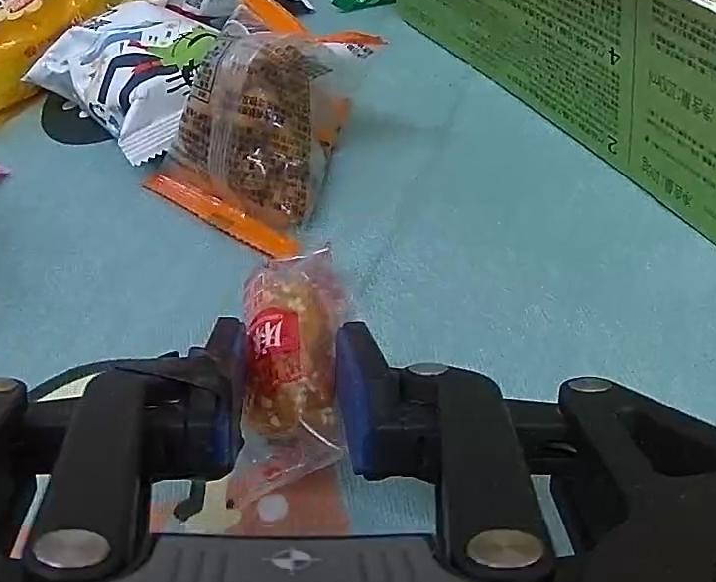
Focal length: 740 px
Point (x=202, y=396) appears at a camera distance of 9.7 cm.
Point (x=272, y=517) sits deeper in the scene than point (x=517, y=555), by 9.8 cm.
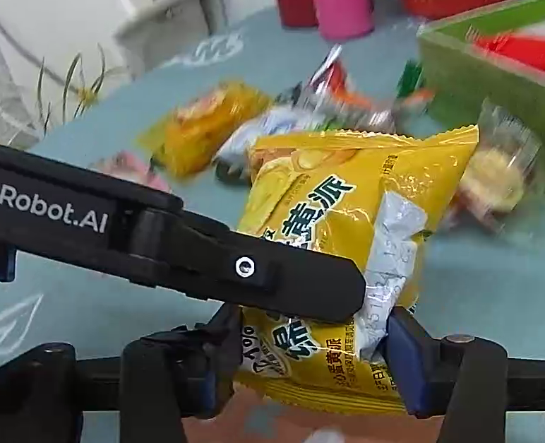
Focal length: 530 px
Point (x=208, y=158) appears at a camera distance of 38.5 cm.
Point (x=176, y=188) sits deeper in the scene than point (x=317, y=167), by 24.0 cm.
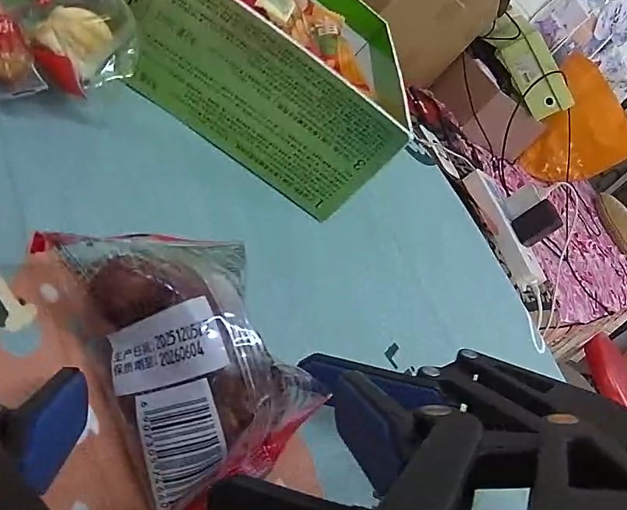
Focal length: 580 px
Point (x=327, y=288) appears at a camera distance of 27.5 cm.
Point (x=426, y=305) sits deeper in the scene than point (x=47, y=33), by 13.6 cm.
